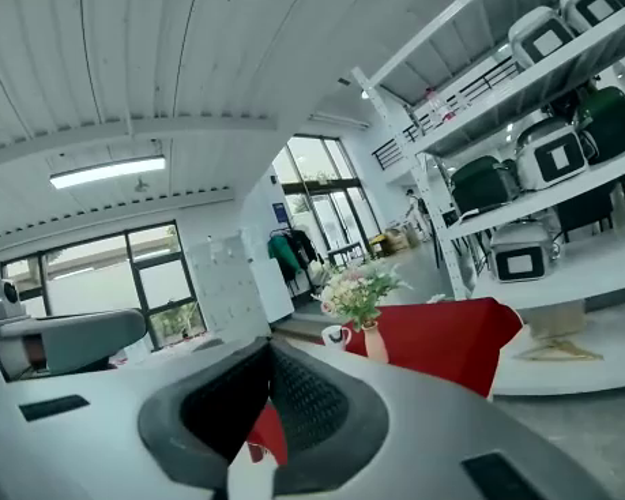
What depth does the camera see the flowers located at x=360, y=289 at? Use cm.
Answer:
51.4 cm.
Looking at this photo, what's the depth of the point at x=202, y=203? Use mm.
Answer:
Its depth is about 3397 mm.
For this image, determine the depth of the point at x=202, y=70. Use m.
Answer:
The camera is 1.228 m from the point at x=202, y=70.
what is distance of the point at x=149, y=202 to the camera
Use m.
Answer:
About 2.759 m.
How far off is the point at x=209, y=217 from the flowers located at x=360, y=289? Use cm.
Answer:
Roughly 369.7 cm.
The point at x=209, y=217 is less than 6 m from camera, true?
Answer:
Yes.
